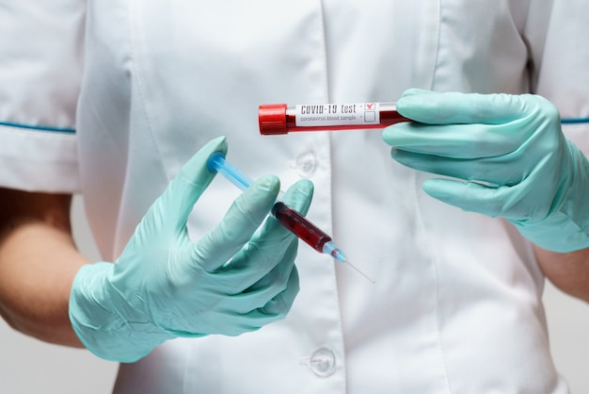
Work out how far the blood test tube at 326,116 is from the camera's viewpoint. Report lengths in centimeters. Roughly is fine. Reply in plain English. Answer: Looks like 68 cm.
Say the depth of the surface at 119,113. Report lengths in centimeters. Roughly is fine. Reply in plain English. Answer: It's roughly 79 cm from the lens.
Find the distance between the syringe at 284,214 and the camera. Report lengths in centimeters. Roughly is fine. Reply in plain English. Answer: The camera is 68 cm from the syringe at 284,214.
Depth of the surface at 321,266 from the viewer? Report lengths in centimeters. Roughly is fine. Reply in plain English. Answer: Around 76 cm.
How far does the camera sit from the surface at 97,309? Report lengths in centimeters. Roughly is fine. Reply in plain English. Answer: Looks like 75 cm.
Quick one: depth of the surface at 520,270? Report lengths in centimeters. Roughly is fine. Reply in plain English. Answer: Roughly 80 cm.
